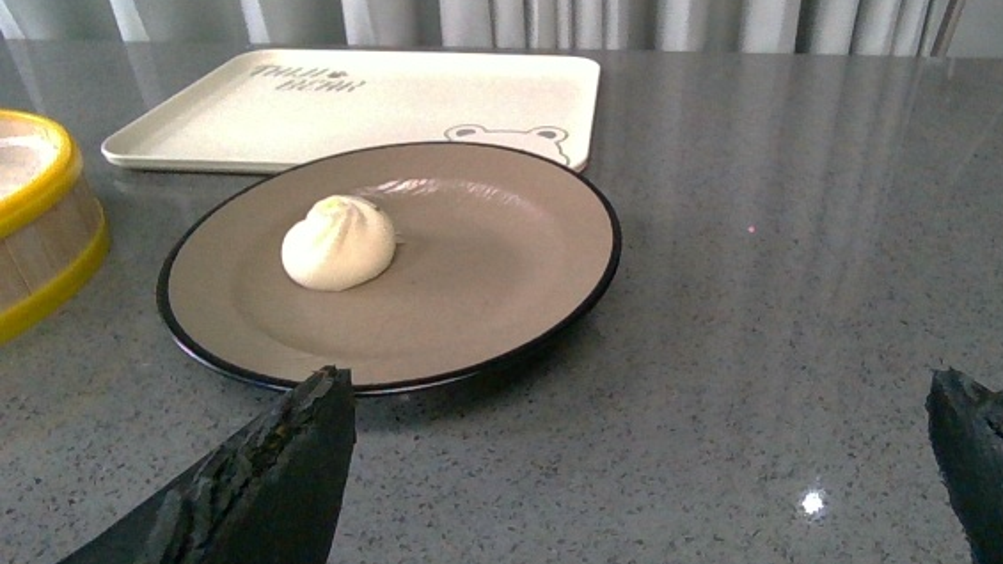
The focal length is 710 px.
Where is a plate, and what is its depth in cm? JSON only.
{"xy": [481, 277], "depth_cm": 37.4}
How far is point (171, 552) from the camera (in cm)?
6.4
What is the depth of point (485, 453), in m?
0.297
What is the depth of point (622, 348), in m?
0.356
